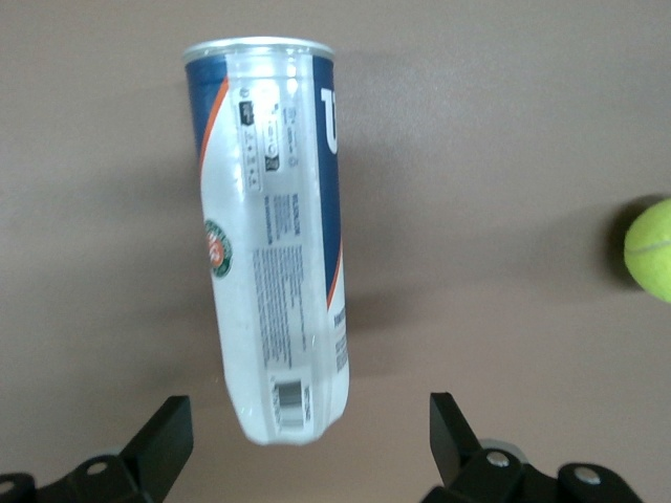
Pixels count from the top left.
Prompt: What's the vertical misalignment between the gripper heading and the tennis ball, seen in the wrist cam?
Response: 6.1 cm up.

Prompt: What's the vertical misalignment between the gripper heading and the can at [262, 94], seen in the wrist cam?
Response: 12.7 cm up.

Prompt: State the lateral offset of the can with respect to the gripper tips.
Response: 2.2 cm left.

Prompt: How much more forward travel do the fingers need to be level with the tennis ball?
Response: Roughly 7.9 cm.

Prompt: In gripper-forward terms, how far away is the can from the tips?
Response: Roughly 3.0 cm.

